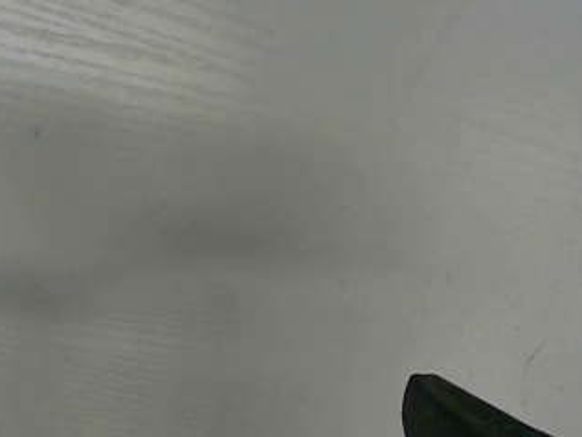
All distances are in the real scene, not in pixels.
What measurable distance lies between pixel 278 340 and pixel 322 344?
0.016 metres

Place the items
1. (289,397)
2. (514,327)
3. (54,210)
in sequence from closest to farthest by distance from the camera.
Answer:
(54,210) < (289,397) < (514,327)

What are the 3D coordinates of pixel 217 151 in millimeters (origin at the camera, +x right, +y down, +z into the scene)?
(-24, -21, 231)

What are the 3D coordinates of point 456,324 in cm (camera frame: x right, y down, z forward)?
(6.0, 3.9, 26.7)

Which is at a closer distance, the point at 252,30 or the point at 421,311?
the point at 252,30

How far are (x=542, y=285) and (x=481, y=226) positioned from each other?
36mm

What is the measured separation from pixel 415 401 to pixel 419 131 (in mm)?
126

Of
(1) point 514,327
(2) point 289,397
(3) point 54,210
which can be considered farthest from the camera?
(1) point 514,327

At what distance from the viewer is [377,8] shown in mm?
240

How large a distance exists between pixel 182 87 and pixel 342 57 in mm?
52

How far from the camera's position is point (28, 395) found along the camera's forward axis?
22.4cm

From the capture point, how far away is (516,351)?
0.277m

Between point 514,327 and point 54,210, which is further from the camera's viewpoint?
point 514,327

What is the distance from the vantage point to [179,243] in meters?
0.232

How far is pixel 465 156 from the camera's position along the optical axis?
0.257 m

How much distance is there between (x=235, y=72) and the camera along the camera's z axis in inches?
9.02

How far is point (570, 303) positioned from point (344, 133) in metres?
0.113

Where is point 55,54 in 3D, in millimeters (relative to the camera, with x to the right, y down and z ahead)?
(-69, -48, 212)

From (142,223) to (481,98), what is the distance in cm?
12.2

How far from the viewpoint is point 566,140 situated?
0.268m

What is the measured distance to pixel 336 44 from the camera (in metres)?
0.237

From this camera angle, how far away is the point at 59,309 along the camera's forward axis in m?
0.223

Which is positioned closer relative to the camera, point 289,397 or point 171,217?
point 171,217
